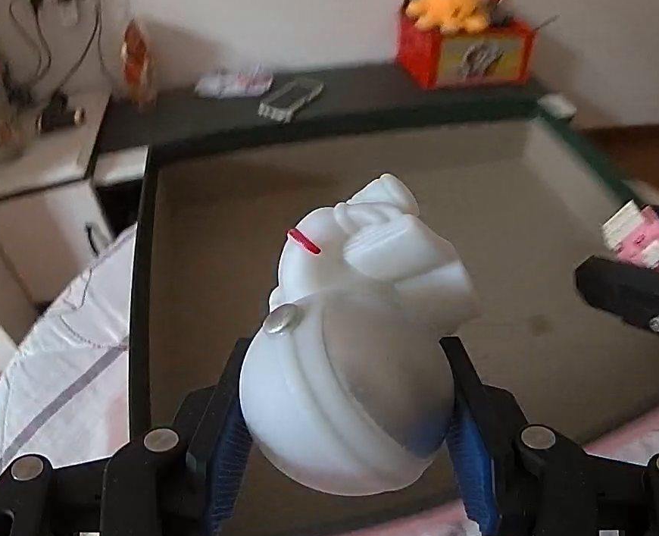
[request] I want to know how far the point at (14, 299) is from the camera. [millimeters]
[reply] Roughly 942 millimeters.
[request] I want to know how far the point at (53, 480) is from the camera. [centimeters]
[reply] Roughly 6.7 centimeters.
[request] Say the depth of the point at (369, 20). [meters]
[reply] Roughly 1.123 meters.
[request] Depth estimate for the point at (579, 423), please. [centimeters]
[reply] Roughly 19.4 centimeters.
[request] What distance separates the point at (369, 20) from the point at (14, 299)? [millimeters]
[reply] Roughly 1157 millimeters.
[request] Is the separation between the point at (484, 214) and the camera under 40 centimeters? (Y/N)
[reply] Y.
